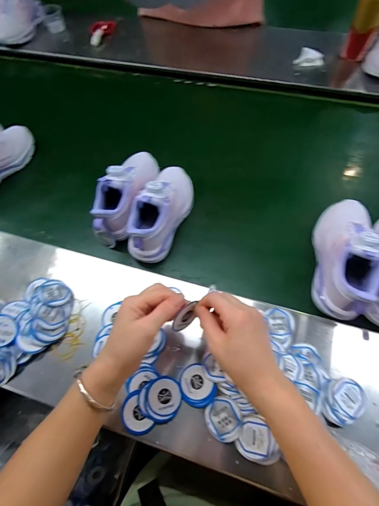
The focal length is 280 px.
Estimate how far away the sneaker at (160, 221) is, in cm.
51.8
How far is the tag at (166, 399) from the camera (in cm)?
39.4
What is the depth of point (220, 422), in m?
0.376
